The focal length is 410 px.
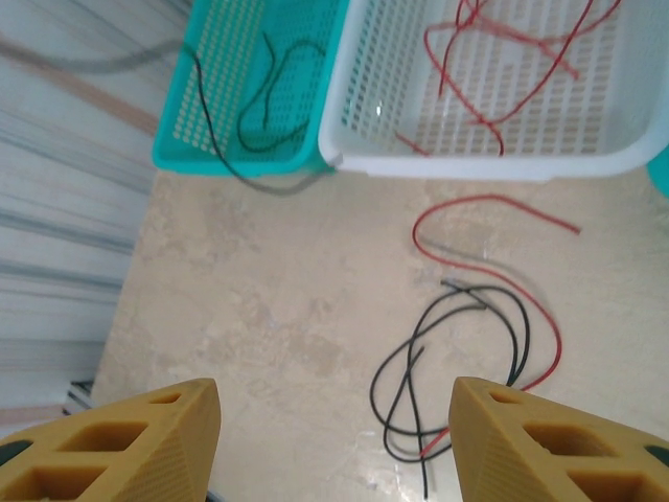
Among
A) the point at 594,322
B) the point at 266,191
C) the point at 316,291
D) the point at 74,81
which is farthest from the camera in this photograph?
the point at 74,81

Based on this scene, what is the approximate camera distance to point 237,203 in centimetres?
57.9

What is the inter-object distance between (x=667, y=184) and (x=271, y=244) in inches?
15.83

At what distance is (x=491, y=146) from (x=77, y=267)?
664 millimetres

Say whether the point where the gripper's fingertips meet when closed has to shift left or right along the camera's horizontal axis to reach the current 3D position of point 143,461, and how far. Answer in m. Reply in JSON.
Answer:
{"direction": "left", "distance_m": 0.029}

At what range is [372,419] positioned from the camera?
0.409 meters

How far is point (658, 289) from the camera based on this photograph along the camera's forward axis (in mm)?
311

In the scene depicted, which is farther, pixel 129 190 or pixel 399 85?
pixel 129 190

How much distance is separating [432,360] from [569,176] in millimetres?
207

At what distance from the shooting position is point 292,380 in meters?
0.469

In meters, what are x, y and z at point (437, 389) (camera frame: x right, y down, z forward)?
(0.098, 0.131, 0.382)

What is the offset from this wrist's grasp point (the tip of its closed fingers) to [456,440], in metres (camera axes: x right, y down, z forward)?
(0.027, 0.009, -0.004)

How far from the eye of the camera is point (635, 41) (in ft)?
1.102

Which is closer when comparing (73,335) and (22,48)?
(22,48)

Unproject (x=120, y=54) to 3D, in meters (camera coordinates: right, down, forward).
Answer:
(-0.358, -0.328, 0.691)

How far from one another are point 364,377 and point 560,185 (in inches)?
10.25

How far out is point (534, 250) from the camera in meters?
0.363

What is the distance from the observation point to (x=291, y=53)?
579mm

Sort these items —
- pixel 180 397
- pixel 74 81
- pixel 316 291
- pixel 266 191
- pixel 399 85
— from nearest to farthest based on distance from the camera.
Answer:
pixel 180 397 < pixel 399 85 < pixel 316 291 < pixel 266 191 < pixel 74 81

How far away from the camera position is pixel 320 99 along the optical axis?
0.394 m

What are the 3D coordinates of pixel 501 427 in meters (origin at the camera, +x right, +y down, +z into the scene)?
(0.029, 0.030, 0.069)

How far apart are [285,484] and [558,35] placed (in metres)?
0.531

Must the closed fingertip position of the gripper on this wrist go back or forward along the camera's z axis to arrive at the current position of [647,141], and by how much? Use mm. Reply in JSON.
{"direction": "forward", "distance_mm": 146}

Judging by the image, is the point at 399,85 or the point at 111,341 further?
the point at 111,341

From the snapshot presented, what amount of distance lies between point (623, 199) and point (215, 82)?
0.508 metres

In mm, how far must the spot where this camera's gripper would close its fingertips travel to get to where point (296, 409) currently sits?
395

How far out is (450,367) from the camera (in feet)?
1.248
